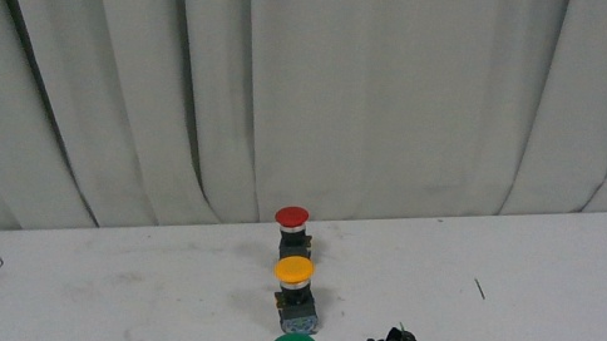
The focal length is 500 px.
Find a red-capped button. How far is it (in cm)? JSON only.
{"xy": [291, 217], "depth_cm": 55.6}
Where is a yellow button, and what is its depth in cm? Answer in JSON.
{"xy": [294, 268], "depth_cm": 46.9}
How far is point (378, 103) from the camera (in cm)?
58.2
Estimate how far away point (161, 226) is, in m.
0.694
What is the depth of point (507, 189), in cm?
65.8
